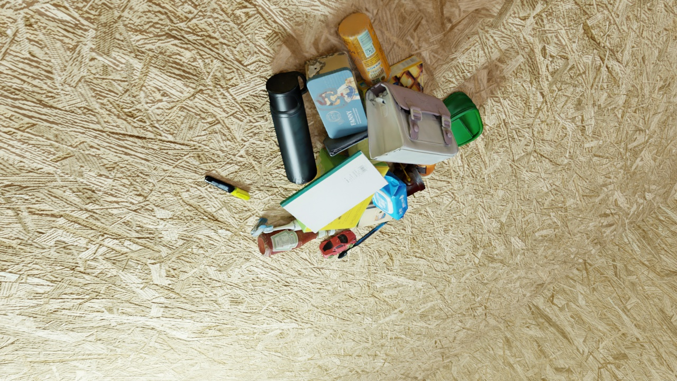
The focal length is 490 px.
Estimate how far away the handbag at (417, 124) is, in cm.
96.1
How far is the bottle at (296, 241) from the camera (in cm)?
121.7
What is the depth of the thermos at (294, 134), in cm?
95.0
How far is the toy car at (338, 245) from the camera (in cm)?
132.9
